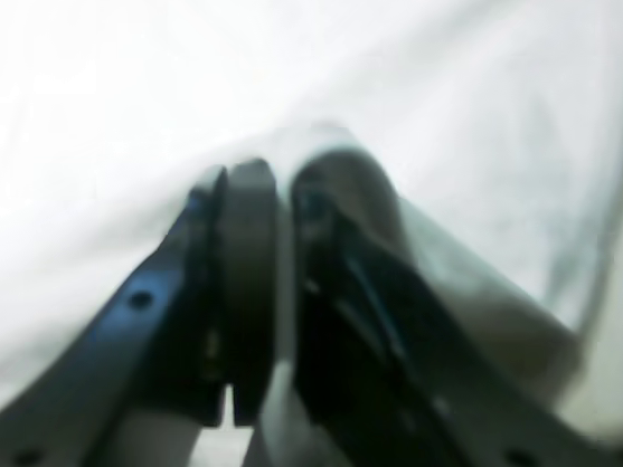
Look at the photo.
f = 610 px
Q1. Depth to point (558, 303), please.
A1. 18.7cm.

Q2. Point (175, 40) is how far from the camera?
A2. 32.5cm.

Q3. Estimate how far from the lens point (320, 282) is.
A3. 9.5cm.

